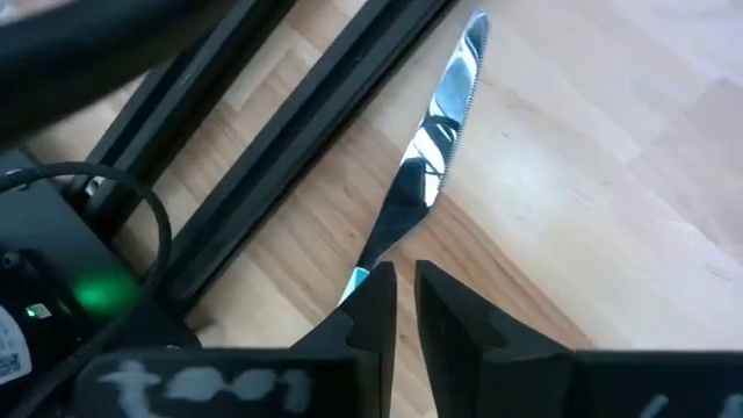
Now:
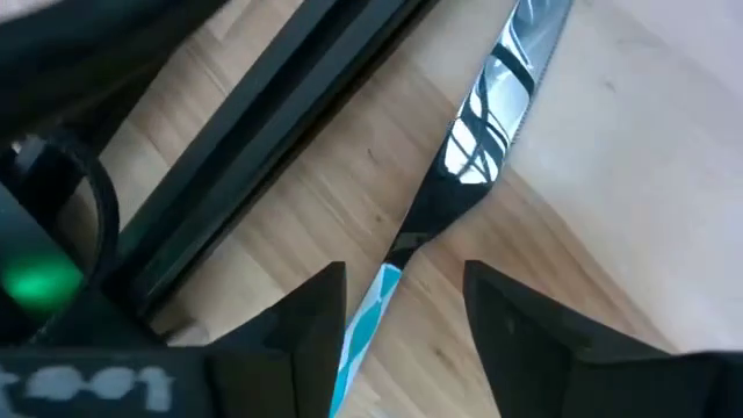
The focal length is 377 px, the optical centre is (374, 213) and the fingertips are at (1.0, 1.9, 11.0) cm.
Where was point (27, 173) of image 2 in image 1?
[97, 208]
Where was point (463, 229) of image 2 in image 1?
[413, 239]
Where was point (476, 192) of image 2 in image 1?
[420, 211]
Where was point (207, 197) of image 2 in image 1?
[226, 224]
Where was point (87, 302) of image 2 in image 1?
[145, 306]
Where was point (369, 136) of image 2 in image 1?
[344, 175]
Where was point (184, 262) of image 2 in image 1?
[206, 275]
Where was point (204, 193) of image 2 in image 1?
[227, 220]
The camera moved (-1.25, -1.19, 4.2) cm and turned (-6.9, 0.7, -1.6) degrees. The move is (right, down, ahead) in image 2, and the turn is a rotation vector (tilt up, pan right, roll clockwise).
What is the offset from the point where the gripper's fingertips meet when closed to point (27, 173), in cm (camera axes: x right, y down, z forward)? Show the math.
Same point in image 1: (97, 208)
Lens distortion: small
Without the rotation = (97, 208) rotated by (6.9, -0.7, 1.6) degrees = (88, 154)
Parallax in x = 88 − 27 = 61 px
Pixels from centre = 88 − 374 = -286 px
Depth = (focal length × move right − pixels from centre × move ahead) ÷ parallax = (377 × (-1.25) − (-286) × 4.2) ÷ 61 = (-471.25 − (-1201.2)) ÷ 61 = 729.95 ÷ 61 = 12.0 cm
Right of the camera ≈ -11.2 cm
Down from the camera ≈ -1.3 cm
From the fingertips = (right, down, depth) − fingertips = (-11.2, -1.3, 12.0) − (1.0, 1.9, 11.0) = (-12.2, -3.2, 1.0) cm
Would closing now pinch that exact spot? no
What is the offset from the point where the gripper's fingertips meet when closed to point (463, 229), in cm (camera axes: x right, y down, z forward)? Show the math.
Same point in image 1: (413, 239)
Lens distortion: small
Without the rotation = (413, 239) rotated by (6.9, -0.7, 1.6) degrees = (408, 195)
Parallax in x = 408 − 463 = -55 px
Pixels from centre = 408 − 374 = 34 px
Depth = (focal length × move right − pixels from centre × move ahead) ÷ parallax = (377 × (-1.25) − 34 × 4.2) ÷ (-55) = (-471.25 − 142.8) ÷ (-55) = -614.05 ÷ (-55) = 11.2 cm
Right of the camera = (x − centre x) × depth ÷ focal length = (463 − 374) × 11.2 ÷ 377 = 2.6 cm
Down from the camera = (y − centre y) × depth ÷ focal length = (229 − 213) × 11.2 ÷ 377 = 0.5 cm
From the fingertips = (right, down, depth) − fingertips = (2.6, 0.5, 11.2) − (1.0, 1.9, 11.0) = (1.6, -1.4, 0.2) cm
Would closing now pinch that exact spot? maybe
